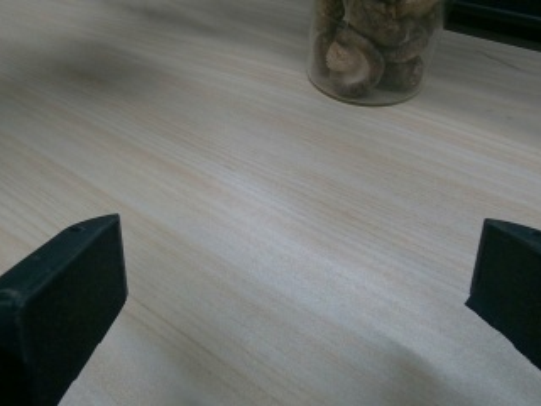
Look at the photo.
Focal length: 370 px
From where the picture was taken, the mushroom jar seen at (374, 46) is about 16.9 cm away.
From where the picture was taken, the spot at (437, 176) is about 15.8 cm away.
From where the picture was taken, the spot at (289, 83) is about 20.3 cm away.
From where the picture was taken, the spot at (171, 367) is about 10.8 cm away.
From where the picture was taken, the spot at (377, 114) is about 18.5 cm away.
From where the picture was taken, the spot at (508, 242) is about 7.9 cm away.
